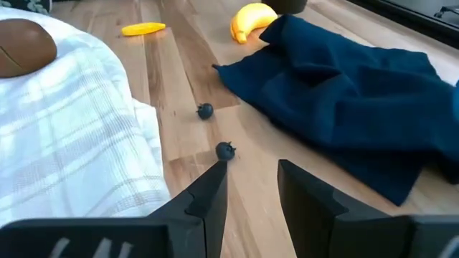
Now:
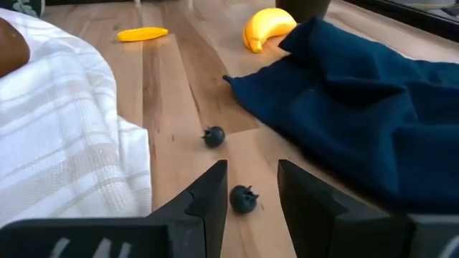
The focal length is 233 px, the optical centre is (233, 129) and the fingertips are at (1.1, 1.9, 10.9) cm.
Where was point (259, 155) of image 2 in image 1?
[239, 124]
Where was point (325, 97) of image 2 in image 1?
[290, 80]
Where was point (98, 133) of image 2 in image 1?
[122, 108]
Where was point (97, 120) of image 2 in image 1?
[119, 100]
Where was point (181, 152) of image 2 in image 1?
[181, 123]
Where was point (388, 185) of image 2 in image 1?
[325, 138]
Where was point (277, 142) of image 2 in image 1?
[253, 114]
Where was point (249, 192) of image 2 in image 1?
[229, 145]
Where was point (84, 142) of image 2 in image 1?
[114, 114]
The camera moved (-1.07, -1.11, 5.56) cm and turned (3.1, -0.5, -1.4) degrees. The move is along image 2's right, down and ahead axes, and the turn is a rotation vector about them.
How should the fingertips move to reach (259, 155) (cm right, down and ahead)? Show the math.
Match in image 1: (239, 124)
Lens distortion: small
Corrected for the turn = (239, 124) rotated by (-3.1, 0.5, 1.4) degrees = (241, 137)
Disparity in x = 241 - 259 = -18 px
Pixels from centre = 241 - 233 = 8 px
Depth = (focal length × move right - pixels from centre × move ahead) / disparity = (233 × (-1.07) - 8 × 5.56) / (-18) = (-249.31 - 44.48) / (-18) = -293.79 / (-18) = 16.3 cm
Right of the camera = (x - centre x) × depth / focal length = (259 - 233) × 16.3 / 233 = 1.8 cm
Down from the camera = (y - centre y) × depth / focal length = (155 - 129) × 16.3 / 233 = 1.8 cm
Offset = (right, down, depth) - fingertips = (1.8, 1.8, 16.3) - (1.1, 1.9, 10.9) = (0.7, -0.1, 5.4) cm
Between the fingers? no
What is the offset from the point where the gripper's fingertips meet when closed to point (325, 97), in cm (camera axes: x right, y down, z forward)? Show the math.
Match in image 1: (290, 80)
Lens distortion: small
Corrected for the turn = (290, 80) rotated by (-3.1, 0.5, 1.4) degrees = (293, 94)
Disparity in x = 293 - 325 = -32 px
Pixels from centre = 293 - 233 = 60 px
Depth = (focal length × move right - pixels from centre × move ahead) / disparity = (233 × (-1.07) - 60 × 5.56) / (-32) = (-249.31 - 333.6) / (-32) = -582.91 / (-32) = 18.2 cm
Right of the camera = (x - centre x) × depth / focal length = (325 - 233) × 18.2 / 233 = 7.2 cm
Down from the camera = (y - centre y) × depth / focal length = (97 - 129) × 18.2 / 233 = -2.5 cm
Offset = (right, down, depth) - fingertips = (7.2, -2.5, 18.2) - (1.1, 1.9, 10.9) = (6.1, -4.4, 7.3) cm
Between the fingers? no
